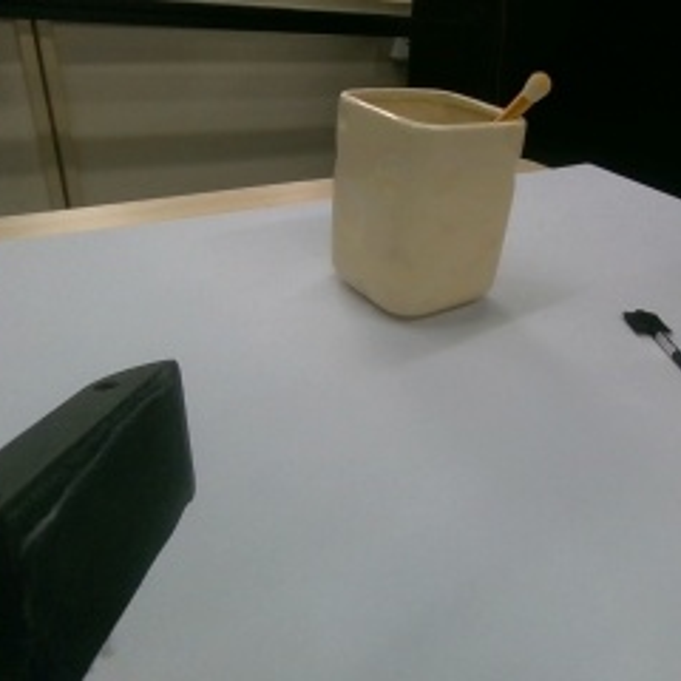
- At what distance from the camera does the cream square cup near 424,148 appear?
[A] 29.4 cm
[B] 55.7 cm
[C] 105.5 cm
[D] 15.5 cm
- A
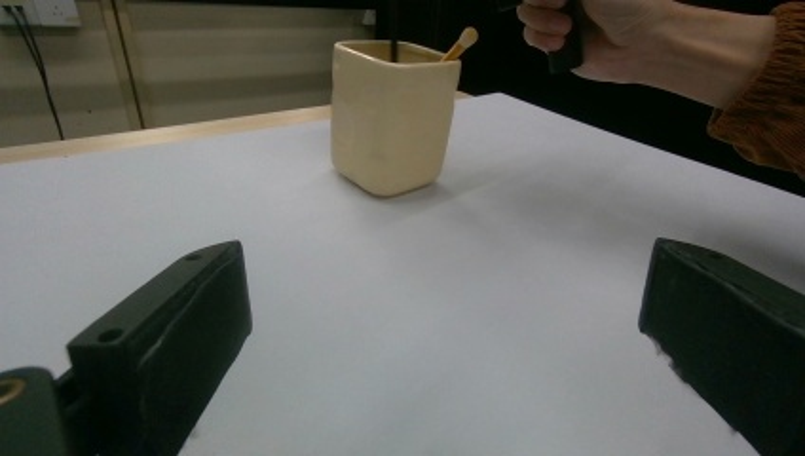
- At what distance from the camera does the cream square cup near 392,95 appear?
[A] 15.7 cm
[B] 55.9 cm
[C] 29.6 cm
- C
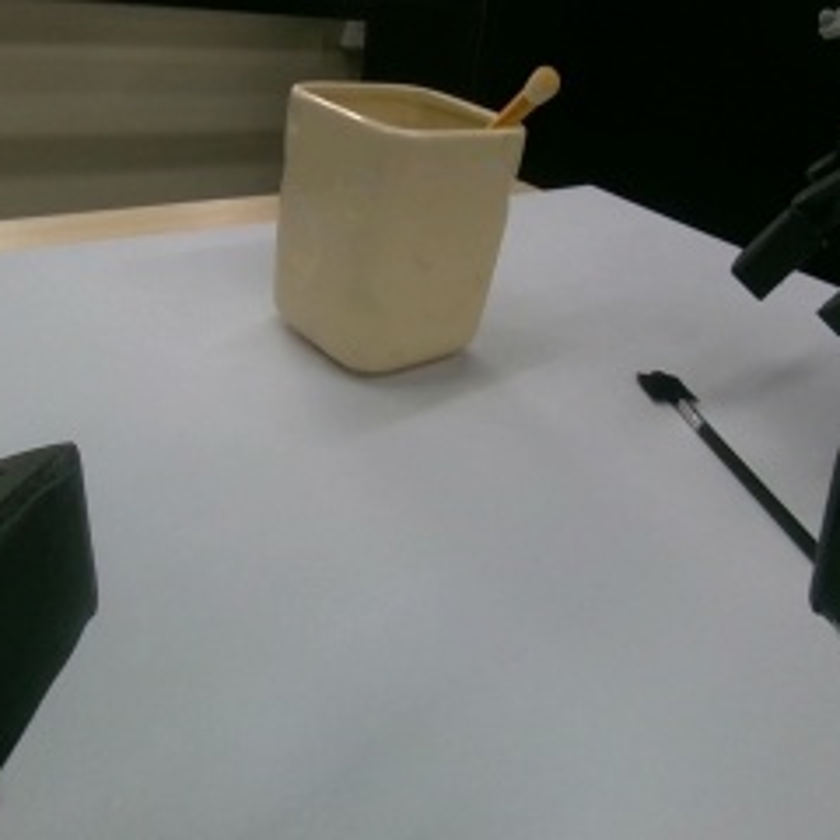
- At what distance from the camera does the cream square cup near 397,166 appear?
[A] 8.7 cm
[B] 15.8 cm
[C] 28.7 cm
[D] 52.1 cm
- C
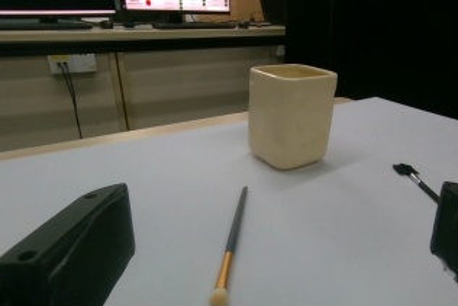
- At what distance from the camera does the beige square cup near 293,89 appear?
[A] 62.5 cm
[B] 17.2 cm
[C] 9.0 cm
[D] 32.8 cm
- D
